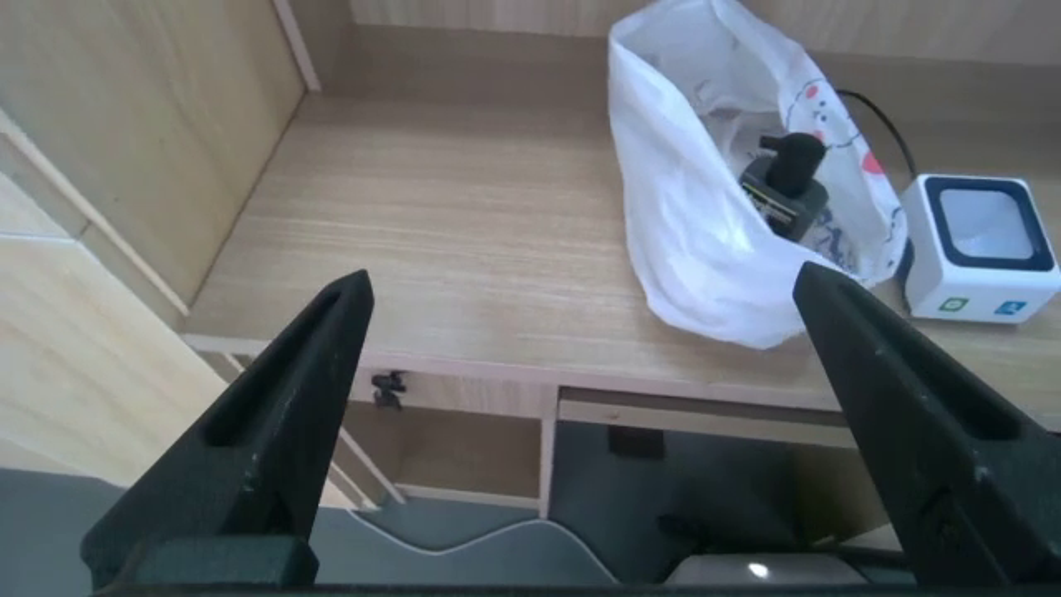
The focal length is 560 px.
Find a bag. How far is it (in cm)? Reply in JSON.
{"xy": [713, 216], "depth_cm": 38.4}
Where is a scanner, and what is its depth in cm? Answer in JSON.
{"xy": [987, 246], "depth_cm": 43.4}
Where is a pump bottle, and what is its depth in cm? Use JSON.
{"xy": [788, 179], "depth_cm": 40.2}
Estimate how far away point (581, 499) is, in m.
1.074
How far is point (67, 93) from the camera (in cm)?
34.0
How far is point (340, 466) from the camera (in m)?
0.843
